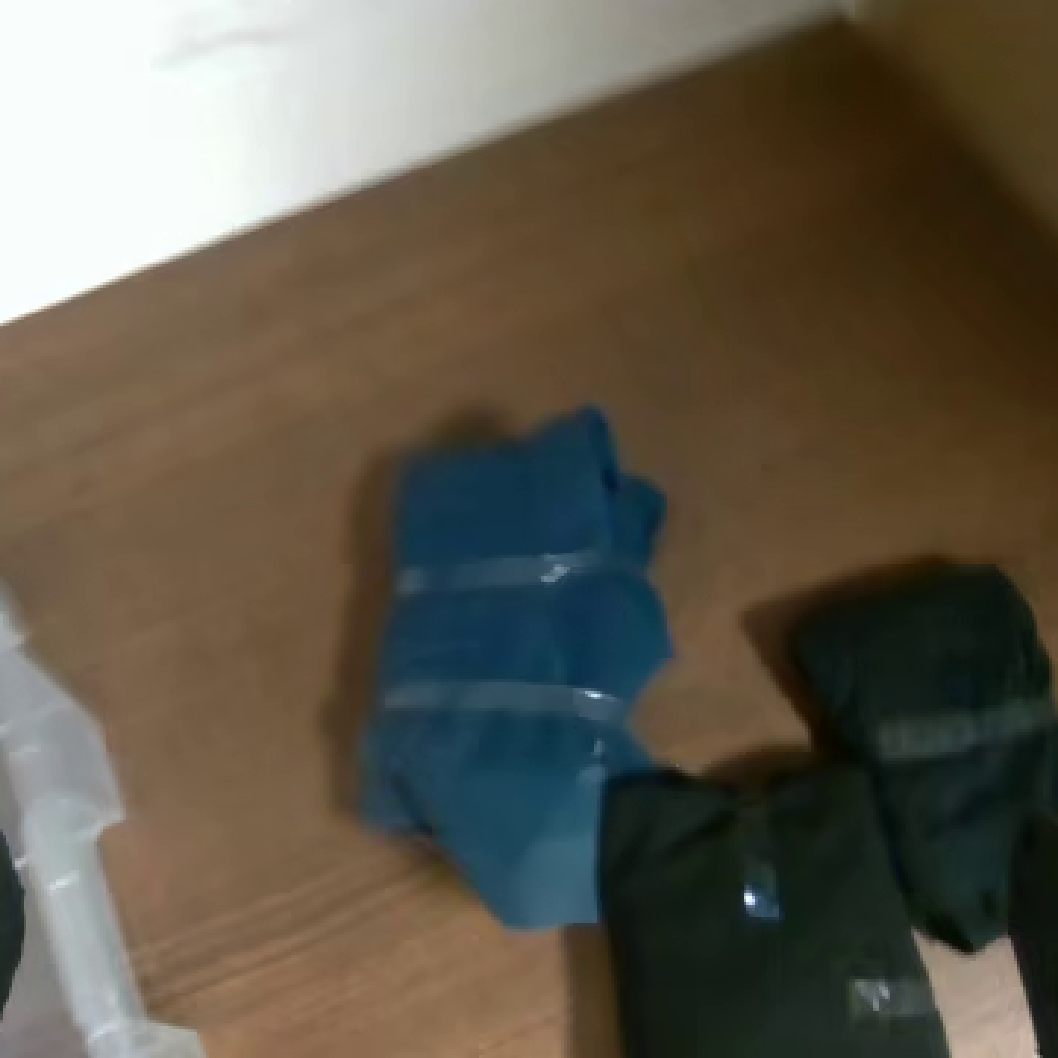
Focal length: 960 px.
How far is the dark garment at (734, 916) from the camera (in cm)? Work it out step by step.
Actual size ≈ 12.6 cm
Edges: (607, 921), (904, 911)
Size in pixels = √((904 - 607)² + (921 - 911)²) = 297 px
Distance from the camera = focal length × actual size / size in pixels = 960 × 12.6 / 297 = 40.7 cm
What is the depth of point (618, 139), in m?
0.643
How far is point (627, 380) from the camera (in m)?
0.561
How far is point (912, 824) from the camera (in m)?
0.421
